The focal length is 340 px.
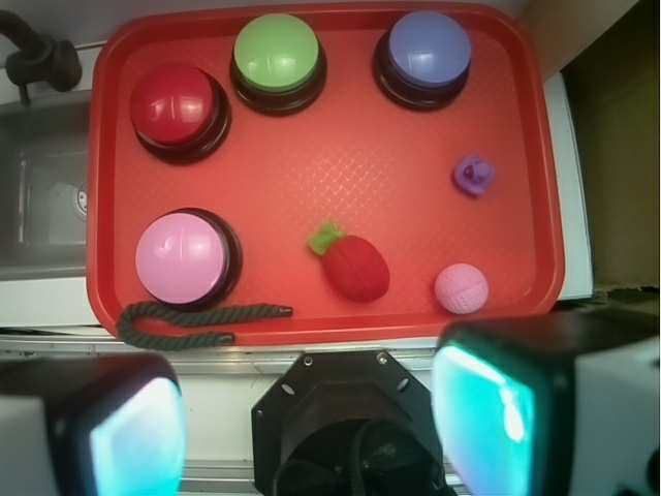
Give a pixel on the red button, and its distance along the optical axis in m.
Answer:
(172,106), 0.269 m

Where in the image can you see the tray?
[341, 155]

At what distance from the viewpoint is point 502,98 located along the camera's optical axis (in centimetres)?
31.2

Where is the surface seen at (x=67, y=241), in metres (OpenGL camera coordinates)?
(-0.224, 0.011, -0.298)

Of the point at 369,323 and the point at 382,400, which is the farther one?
the point at 369,323

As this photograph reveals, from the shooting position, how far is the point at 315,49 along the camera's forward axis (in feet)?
0.910

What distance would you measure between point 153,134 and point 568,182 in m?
0.379

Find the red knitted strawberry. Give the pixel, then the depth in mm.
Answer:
[354,266], 261 mm

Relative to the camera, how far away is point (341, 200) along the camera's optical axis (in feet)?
0.995

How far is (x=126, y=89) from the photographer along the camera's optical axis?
30.9 cm

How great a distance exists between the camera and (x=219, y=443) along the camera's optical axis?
0.288 metres

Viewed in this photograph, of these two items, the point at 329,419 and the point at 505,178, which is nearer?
the point at 329,419

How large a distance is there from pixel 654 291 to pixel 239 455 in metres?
0.385

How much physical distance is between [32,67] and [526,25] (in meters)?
0.459

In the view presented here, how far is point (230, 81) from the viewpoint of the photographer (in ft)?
1.003

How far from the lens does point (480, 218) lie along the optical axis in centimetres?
30.5

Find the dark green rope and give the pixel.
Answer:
(196, 317)

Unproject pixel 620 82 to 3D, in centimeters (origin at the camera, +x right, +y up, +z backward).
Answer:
(27.2, 15.1, -26.7)

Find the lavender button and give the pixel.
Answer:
(422,52)

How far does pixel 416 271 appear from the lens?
0.986 feet

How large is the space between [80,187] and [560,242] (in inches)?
17.27

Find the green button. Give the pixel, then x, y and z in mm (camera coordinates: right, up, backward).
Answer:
(275, 55), at (-32, 163, -275)
